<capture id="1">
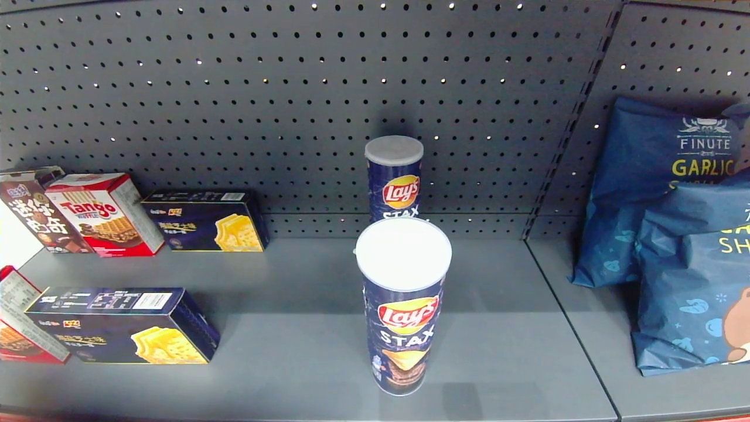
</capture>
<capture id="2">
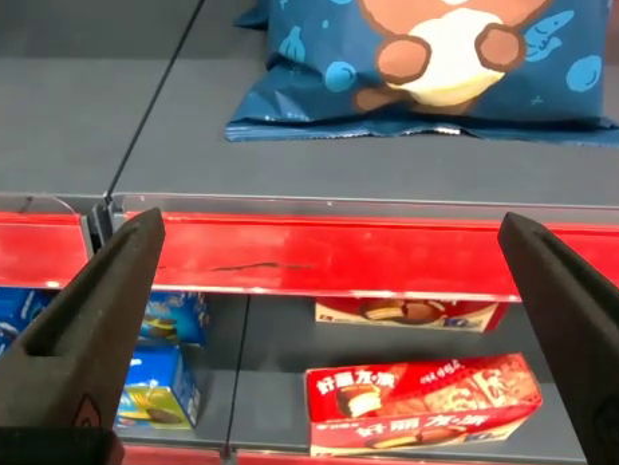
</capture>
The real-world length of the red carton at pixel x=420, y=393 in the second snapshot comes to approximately 0.246m.
